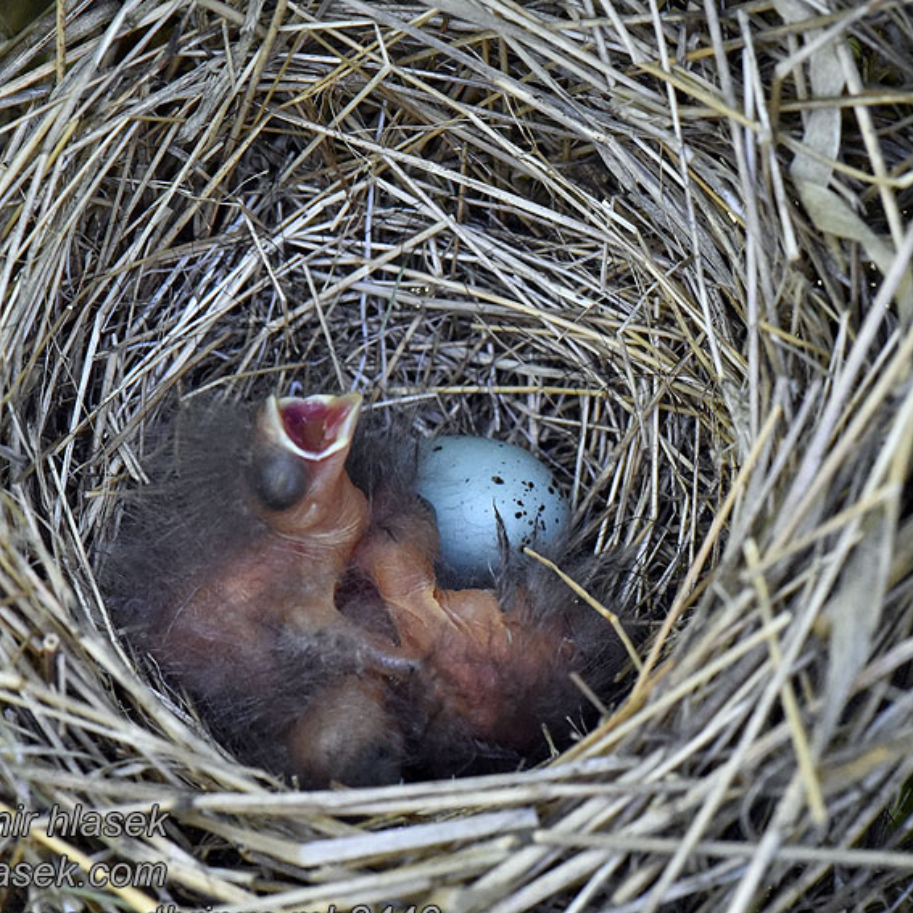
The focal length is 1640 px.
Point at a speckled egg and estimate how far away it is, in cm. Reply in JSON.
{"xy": [485, 493], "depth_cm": 17.5}
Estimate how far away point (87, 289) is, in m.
0.172
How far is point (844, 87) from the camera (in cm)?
14.5
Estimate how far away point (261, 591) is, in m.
0.167
